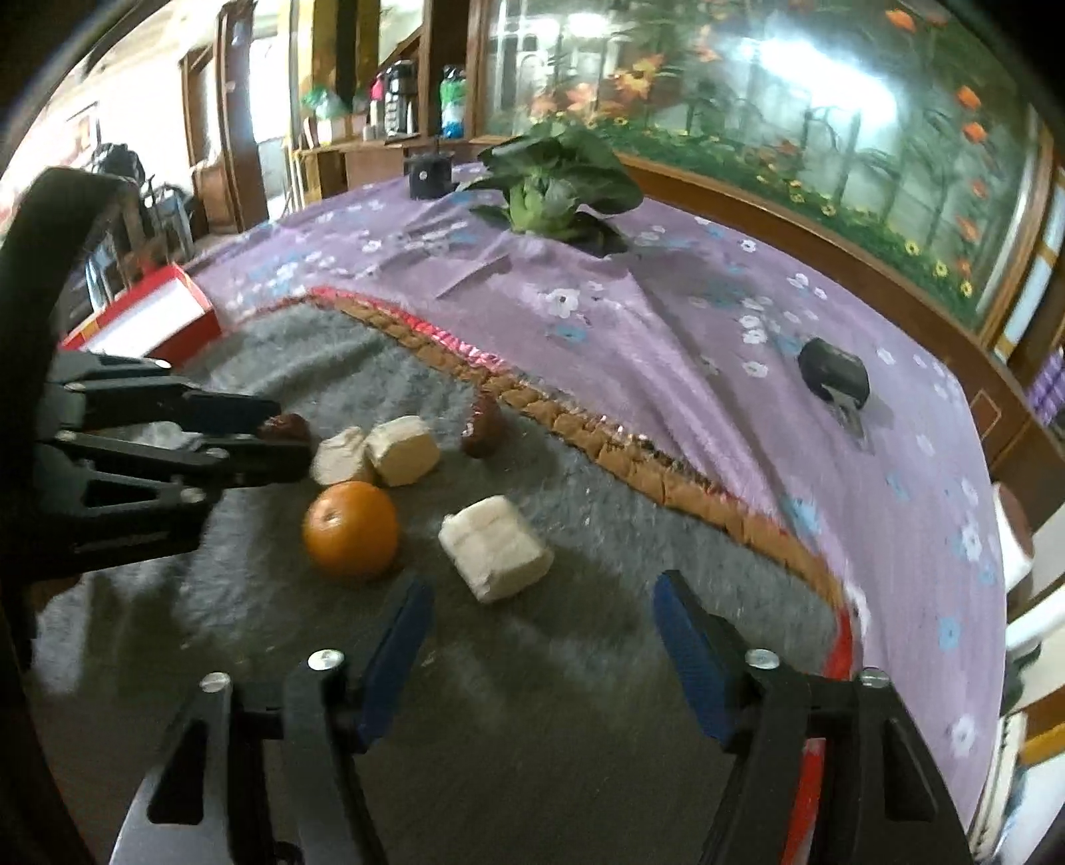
1. Width across the pale block at (490,541), please. I need it in cm. Reply in plain English.
The breadth of the pale block at (490,541) is about 2.6 cm.
